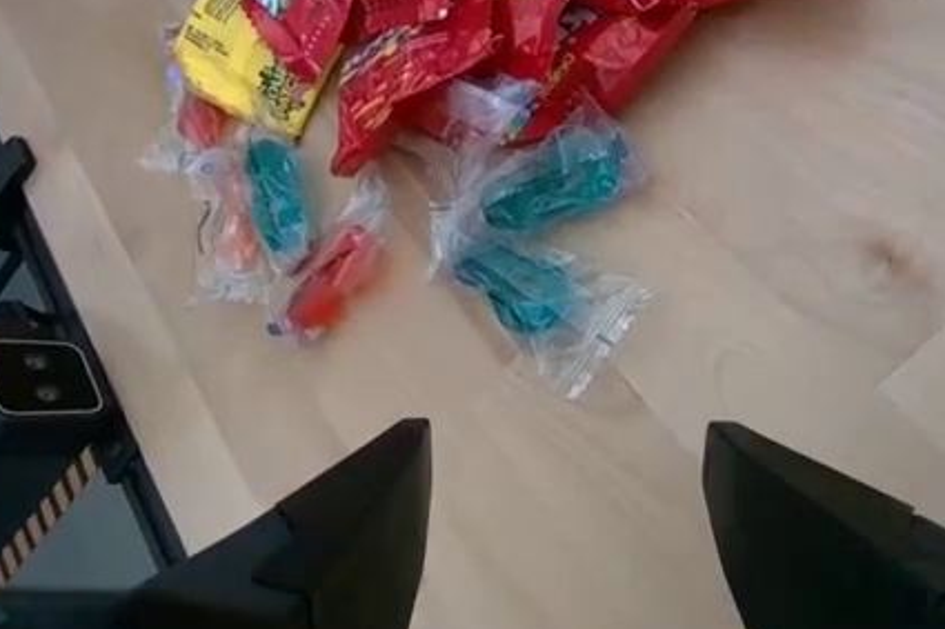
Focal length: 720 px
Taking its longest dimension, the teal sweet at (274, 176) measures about 5.3 cm.
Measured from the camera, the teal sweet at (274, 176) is 27.9 cm away.
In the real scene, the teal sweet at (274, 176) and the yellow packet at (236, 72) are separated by 5.6 cm, point to point.
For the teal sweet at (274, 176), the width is 2.1 cm.
